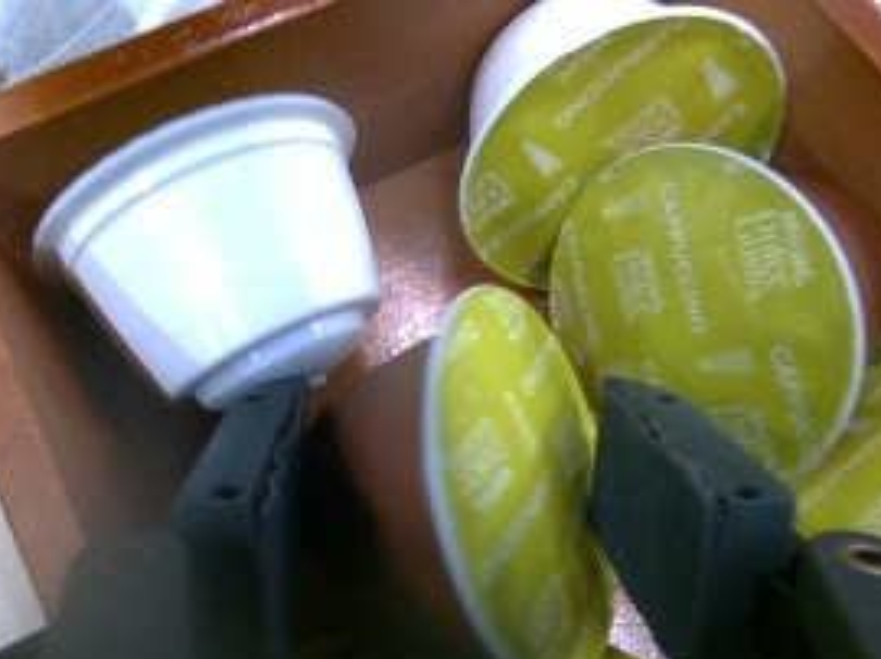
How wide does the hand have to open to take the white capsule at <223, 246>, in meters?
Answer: Around 0.042 meters.
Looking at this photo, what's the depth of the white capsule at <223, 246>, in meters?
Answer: Around 0.094 meters.
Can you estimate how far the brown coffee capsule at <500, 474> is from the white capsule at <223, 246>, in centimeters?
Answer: Around 4.7 centimeters.
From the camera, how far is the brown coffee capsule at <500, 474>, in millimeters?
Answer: Around 80 millimeters.
